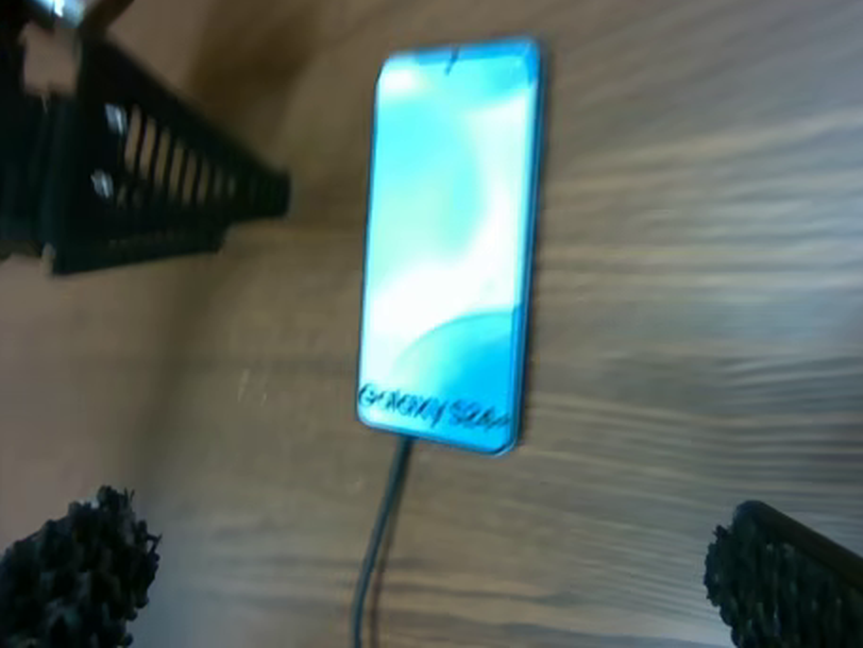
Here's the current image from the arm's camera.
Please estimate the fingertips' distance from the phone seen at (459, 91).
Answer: About 0.190 metres from the phone.
